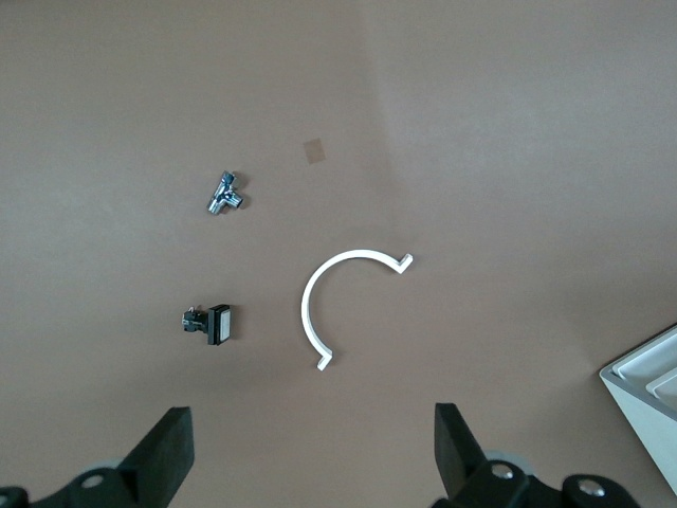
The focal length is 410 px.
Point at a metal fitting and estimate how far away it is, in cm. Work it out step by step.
Pixel: (224, 198)
Opposite edges: (221, 210), (236, 179)
Size in pixels = √((236 − 221)² + (210 − 179)²) = 34 px
True size ≈ 4.7 cm
Depth = focal length × true size ÷ size in pixels = 410 × 4.7 ÷ 34 = 56.7 cm
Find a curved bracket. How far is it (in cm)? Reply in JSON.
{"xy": [363, 253], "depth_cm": 55.1}
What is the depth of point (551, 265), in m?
0.557
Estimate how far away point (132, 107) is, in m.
0.545
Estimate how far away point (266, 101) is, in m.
0.542
